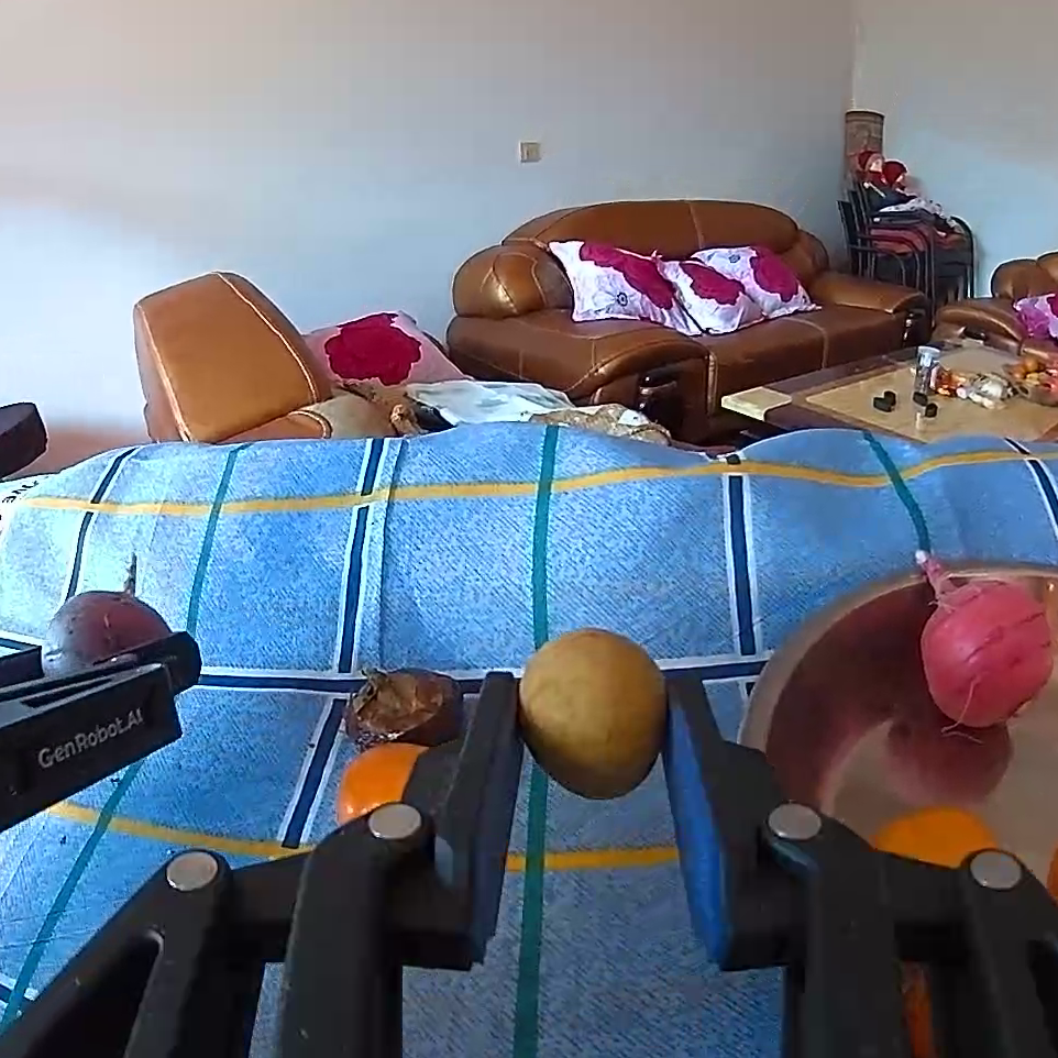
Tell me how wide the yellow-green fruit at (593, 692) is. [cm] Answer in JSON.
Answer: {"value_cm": 2.4}
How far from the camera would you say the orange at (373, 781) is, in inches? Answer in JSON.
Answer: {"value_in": 6.8}
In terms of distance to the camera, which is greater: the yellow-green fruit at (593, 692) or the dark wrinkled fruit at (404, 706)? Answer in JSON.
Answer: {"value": "dark wrinkled fruit"}
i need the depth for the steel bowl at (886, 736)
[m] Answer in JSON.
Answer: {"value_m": 0.209}
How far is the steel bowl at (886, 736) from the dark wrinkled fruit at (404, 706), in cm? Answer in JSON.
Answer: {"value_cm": 16.5}
